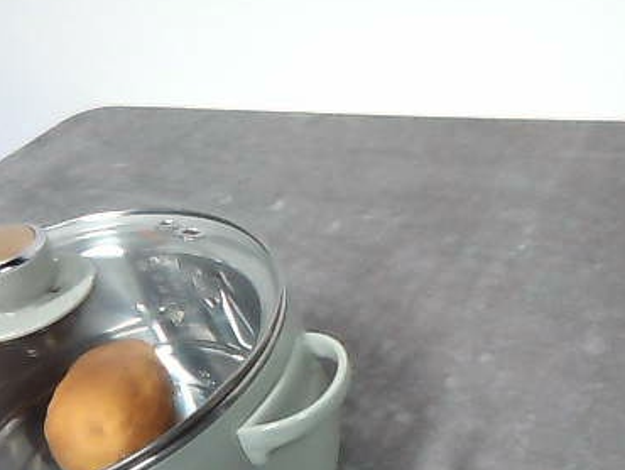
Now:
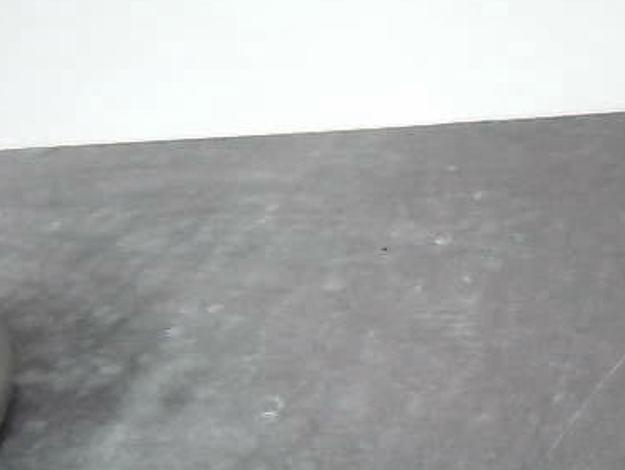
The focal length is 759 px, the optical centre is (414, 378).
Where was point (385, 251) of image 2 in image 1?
out of view
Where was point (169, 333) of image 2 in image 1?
[449, 383]
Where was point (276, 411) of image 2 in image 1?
out of view
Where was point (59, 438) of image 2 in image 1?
out of view
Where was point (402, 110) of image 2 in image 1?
out of view
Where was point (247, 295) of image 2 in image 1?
[513, 345]
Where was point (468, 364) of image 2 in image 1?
out of view
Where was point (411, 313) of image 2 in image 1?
out of view
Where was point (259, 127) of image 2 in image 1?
[511, 110]
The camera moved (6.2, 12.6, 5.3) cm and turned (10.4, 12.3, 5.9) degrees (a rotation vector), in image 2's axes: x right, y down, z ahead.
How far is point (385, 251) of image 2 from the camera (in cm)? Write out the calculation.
Match in image 1: out of view, so can't triangulate
Depth by eye ~ 51.2 cm
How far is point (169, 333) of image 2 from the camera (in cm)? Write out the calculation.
Match in image 1: (449, 383)
Lens distortion: small
With the camera's turn undone = (449, 383) rotated by (-10.4, -12.3, -5.9) degrees = (291, 529)
Disparity in y = 529 - 333 = 196 px
Pixels from centre = 529 - 378 = 151 px
Depth = (focal length * move down - pixels from centre * move ahead) / disparity = (759 * 12.6 - 151 * 5.3) / 196 = (9563.4 - 800.3) / 196 = 8763.1 / 196 = 44.7 cm
